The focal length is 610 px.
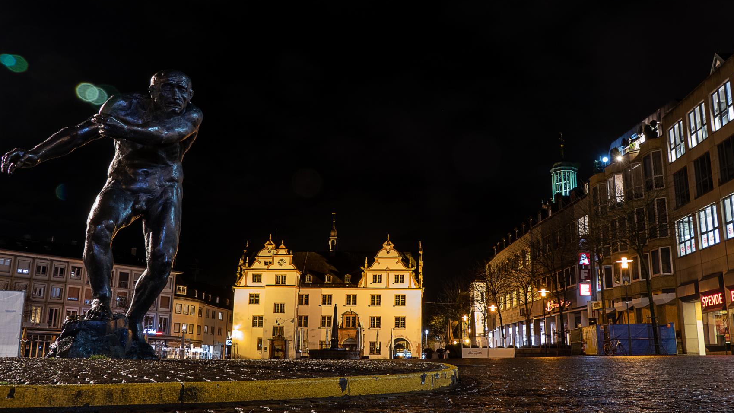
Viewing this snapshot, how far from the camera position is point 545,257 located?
148ft

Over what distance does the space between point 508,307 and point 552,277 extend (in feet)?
84.8

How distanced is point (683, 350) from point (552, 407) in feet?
113

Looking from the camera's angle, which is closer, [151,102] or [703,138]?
[151,102]

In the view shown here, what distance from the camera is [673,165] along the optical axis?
37.0 m

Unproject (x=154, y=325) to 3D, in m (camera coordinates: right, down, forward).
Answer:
(-25.51, 14.28, 73.64)

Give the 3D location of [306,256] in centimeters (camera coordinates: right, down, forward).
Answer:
(-736, 611, 7511)

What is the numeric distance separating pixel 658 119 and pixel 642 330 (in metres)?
24.0

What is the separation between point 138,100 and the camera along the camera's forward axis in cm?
703

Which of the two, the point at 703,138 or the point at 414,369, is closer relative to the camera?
the point at 414,369

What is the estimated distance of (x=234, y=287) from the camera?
6943 cm

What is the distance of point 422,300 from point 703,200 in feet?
141

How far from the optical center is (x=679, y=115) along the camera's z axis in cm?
3617

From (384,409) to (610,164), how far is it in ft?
146

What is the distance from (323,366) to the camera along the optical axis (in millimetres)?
6635

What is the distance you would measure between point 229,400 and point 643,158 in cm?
4098

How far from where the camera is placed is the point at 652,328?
29884 millimetres

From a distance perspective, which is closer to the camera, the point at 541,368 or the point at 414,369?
the point at 414,369

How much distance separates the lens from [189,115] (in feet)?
23.2

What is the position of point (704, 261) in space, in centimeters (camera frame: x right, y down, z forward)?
(1797, 291, 3276)

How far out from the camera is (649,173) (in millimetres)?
39419

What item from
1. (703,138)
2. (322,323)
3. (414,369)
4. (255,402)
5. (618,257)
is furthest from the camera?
(322,323)

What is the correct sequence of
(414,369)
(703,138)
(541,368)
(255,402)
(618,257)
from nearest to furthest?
1. (255,402)
2. (414,369)
3. (541,368)
4. (703,138)
5. (618,257)
